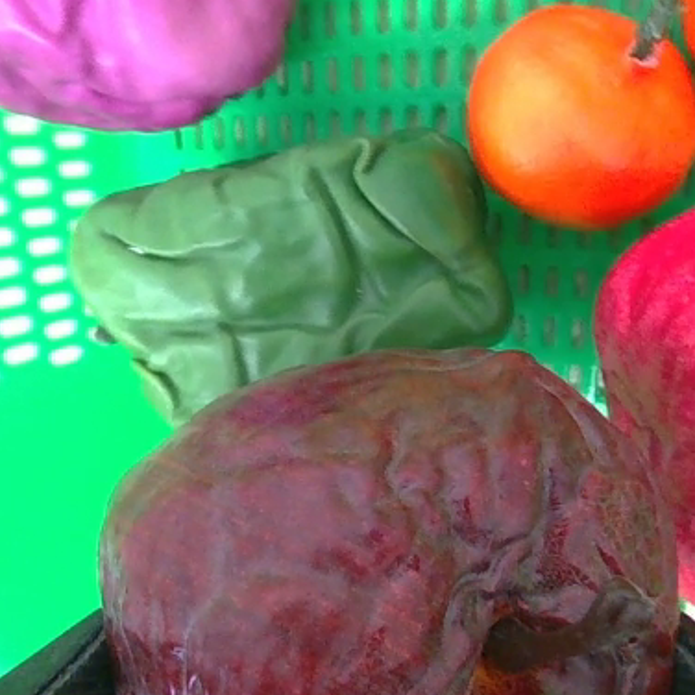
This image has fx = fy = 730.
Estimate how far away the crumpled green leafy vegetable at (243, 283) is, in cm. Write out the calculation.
Actual size ≈ 7.6 cm
Endpoints: (94, 321), (487, 222)
Size in pixels = √((487 - 94)² + (321 - 222)²) = 405 px
Distance = focal length · actual size / size in pixels = 730 · 7.6 / 405 = 13.7 cm
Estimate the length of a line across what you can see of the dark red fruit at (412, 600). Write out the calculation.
Actual size ≈ 6.8 cm
Endpoints: (104, 600), (675, 600)
Size in pixels = 675 - 104 = 571 px
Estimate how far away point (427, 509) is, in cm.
7.8
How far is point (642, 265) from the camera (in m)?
0.116
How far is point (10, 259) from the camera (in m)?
0.177
